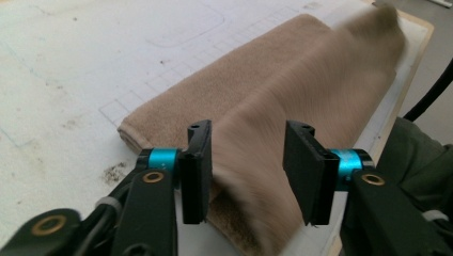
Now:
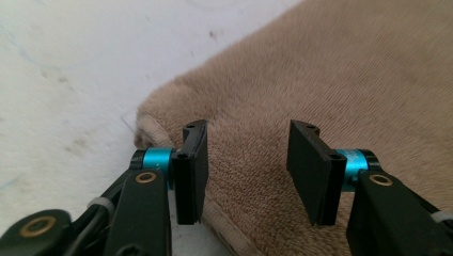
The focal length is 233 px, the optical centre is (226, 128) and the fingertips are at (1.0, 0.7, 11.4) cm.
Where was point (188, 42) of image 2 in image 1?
[145, 66]
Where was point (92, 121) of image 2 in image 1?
[79, 110]
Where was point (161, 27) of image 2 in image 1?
[128, 57]
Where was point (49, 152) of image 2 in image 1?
[51, 127]
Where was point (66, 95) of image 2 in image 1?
[62, 96]
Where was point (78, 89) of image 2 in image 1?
[70, 92]
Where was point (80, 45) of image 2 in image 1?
[72, 67]
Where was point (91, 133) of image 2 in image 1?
[78, 117]
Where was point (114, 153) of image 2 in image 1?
[93, 128]
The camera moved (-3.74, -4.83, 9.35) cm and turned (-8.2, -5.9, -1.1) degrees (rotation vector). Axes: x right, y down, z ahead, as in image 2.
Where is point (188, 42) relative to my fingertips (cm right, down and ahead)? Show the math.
In image 1: (145, 66)
Lens distortion: small
Corrected for the turn = (145, 66) rotated by (8.2, 5.9, 1.1) degrees = (169, 30)
Shift in x = 169 - 188 = -19 px
Pixels from centre = 169 - 226 = -57 px
Depth = (focal length * move right - pixels from centre * move ahead) / shift = (233 * (-3.74) - (-57) * 9.35) / (-19) = (-871.42 - (-532.95)) / (-19) = -338.47 / (-19) = 17.8 cm
Right of the camera = (x - centre x) * depth / focal length = (188 - 226) * 17.8 / 233 = -2.9 cm
Down from the camera = (y - centre y) * depth / focal length = (42 - 128) * 17.8 / 233 = -6.6 cm
From the fingertips = (right, down, depth) - fingertips = (-2.9, -6.6, 17.8) - (1.0, 0.7, 11.4) = (-3.9, -7.3, 6.4) cm
If I closed now, would that point be between the fingertips? no
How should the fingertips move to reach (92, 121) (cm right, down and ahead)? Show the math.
In image 1: (79, 110)
Lens distortion: small
Corrected for the turn = (79, 110) rotated by (8.2, 5.9, 1.1) degrees = (109, 75)
Shift in y = 75 - 121 = -46 px
Pixels from centre = 75 - 128 = -53 px
Depth = (focal length * move down - pixels from centre * move ahead) / shift = (233 * (-4.83) - (-53) * 9.35) / (-46) = (-1125.39 - (-495.55)) / (-46) = -629.84 / (-46) = 13.7 cm
Right of the camera = (x - centre x) * depth / focal length = (92 - 226) * 13.7 / 233 = -7.9 cm
Down from the camera = (y - centre y) * depth / focal length = (121 - 128) * 13.7 / 233 = -0.4 cm
From the fingertips = (right, down, depth) - fingertips = (-7.9, -0.4, 13.7) - (1.0, 0.7, 11.4) = (-8.9, -1.1, 2.3) cm
If I closed now, would that point be between the fingertips? no
